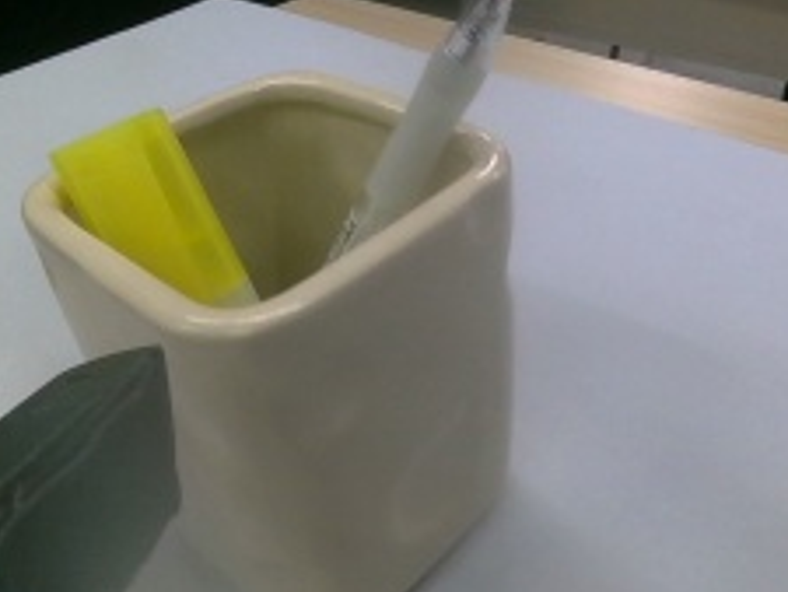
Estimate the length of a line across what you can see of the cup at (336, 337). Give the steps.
Physical size ≈ 12.4 cm
Edges: (218, 95), (442, 554)
Apparent size = √((442 − 218)² + (554 − 95)²) = 511 px
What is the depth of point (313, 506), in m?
0.15
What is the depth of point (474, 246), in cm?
14.7
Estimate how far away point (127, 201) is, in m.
0.15
